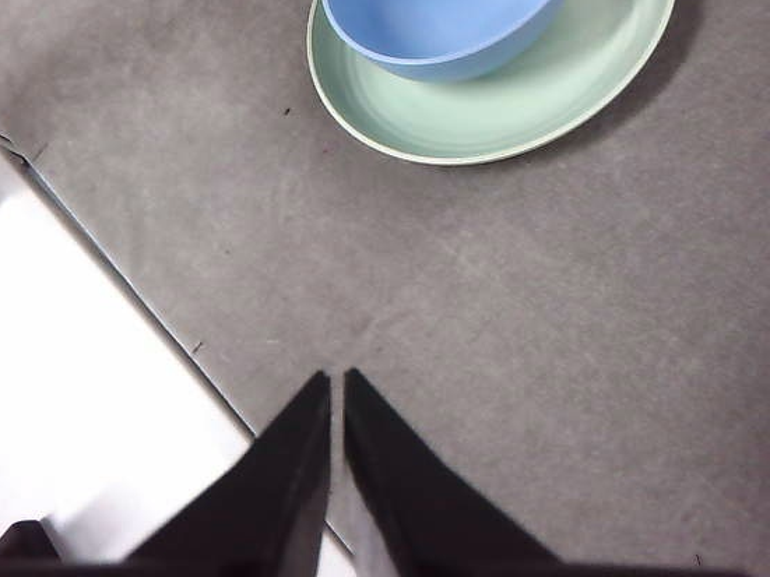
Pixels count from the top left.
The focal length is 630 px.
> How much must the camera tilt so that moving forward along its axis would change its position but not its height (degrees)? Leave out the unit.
67
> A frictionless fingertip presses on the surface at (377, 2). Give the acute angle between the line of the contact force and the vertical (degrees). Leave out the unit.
50
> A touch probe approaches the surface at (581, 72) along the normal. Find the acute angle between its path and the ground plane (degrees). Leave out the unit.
75
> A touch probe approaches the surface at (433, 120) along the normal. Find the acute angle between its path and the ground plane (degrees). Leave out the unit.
82
